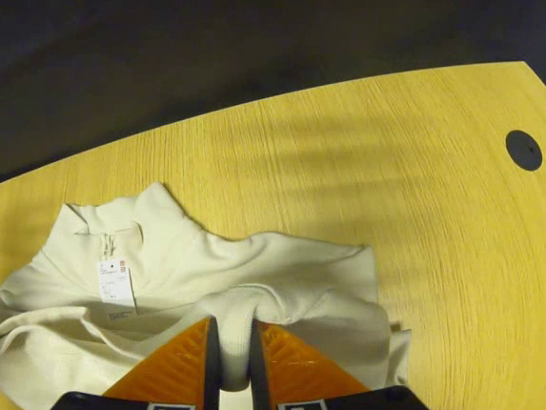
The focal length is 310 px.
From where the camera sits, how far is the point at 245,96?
349mm

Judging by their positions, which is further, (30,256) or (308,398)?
(30,256)

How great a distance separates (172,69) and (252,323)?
0.286 meters

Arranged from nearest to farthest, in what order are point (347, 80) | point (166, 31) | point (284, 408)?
point (284, 408) < point (166, 31) < point (347, 80)

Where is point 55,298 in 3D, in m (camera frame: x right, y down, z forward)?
(-0.241, 0.126, 0.264)

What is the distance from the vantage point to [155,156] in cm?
33.5

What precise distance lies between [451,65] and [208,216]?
40.7cm

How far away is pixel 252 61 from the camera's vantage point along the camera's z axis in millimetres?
295

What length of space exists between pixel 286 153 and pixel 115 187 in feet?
0.668

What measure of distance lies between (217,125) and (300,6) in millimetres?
182

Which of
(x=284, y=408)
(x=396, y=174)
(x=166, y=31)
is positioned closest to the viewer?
(x=284, y=408)

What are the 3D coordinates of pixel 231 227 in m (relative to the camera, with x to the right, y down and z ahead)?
(-0.040, 0.025, 0.291)

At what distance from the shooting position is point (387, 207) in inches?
11.07

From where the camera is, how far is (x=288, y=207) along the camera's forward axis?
293 millimetres

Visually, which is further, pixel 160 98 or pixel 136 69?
pixel 160 98

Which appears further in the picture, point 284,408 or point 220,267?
point 220,267

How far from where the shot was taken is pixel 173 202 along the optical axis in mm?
297

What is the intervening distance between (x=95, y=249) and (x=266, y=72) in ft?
0.963

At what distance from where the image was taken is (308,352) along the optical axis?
10.8 centimetres

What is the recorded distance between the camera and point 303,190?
0.979 ft

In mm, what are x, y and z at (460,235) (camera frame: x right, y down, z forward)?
(189, 35, 260)

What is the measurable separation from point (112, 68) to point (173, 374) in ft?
1.020

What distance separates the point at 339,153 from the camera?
0.309 m
